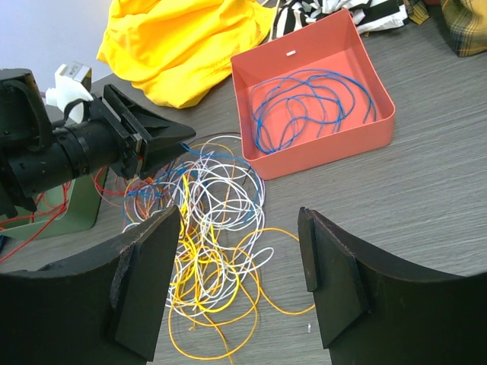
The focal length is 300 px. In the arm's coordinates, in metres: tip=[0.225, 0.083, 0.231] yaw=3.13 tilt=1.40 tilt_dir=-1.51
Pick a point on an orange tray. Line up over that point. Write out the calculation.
Orange tray: at (329, 45)
Spot straight below the gripper: (322, 289)
Offset right in the image ≈ 0.059 m
Offset up in the image ≈ 0.351 m
Image right, in the arm's axes = (cos(yaw), sin(yaw)) = (cos(3.13), sin(3.13)) = (-1.000, 0.012)
Image up, in the arm's axes = (-sin(yaw), cos(yaw)) = (-0.012, -1.000)
Move = offset right × image right + offset up × image up = 0.059 × (-1.000, 0.012) + 0.351 × (-0.012, -1.000) = (-0.063, -0.350) m
Goal = tip + move = (0.225, 0.083) + (-0.063, -0.350) = (0.162, -0.267) m
Length of the move = √((-0.063)² + (-0.350)²) = 0.356 m
Already lined up (within 0.02 m)? 0.356 ≥ 0.02, so no
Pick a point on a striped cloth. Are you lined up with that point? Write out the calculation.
Striped cloth: at (373, 15)
Spot straight below the gripper: (322, 289)
Offset right in the image ≈ 0.126 m
Offset up in the image ≈ 0.364 m
Image right, in the arm's axes = (cos(yaw), sin(yaw)) = (cos(3.13), sin(3.13)) = (-1.000, 0.012)
Image up, in the arm's axes = (-sin(yaw), cos(yaw)) = (-0.012, -1.000)
Move = offset right × image right + offset up × image up = 0.126 × (-1.000, 0.012) + 0.364 × (-0.012, -1.000) = (-0.130, -0.362) m
Goal = tip + move = (0.225, 0.083) + (-0.130, -0.362) = (0.095, -0.279) m
Length of the move = √((-0.130)² + (-0.362)²) = 0.385 m
Lined up (within 0.02 m)? 0.385 ≥ 0.02, so no
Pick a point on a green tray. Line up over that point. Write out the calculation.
Green tray: at (78, 218)
Spot straight below the gripper: (322, 289)
Offset right in the image ≈ -0.367 m
Offset up in the image ≈ 0.126 m
Image right, in the arm's axes = (cos(yaw), sin(yaw)) = (cos(3.13), sin(3.13)) = (-1.000, 0.012)
Image up, in the arm's axes = (-sin(yaw), cos(yaw)) = (-0.012, -1.000)
Move = offset right × image right + offset up × image up = -0.367 × (-1.000, 0.012) + 0.126 × (-0.012, -1.000) = (0.365, -0.130) m
Goal = tip + move = (0.225, 0.083) + (0.365, -0.130) = (0.590, -0.047) m
Length of the move = √(0.365² + (-0.130)²) = 0.387 m
Already lined up (within 0.02 m)? 0.387 ≥ 0.02, so no
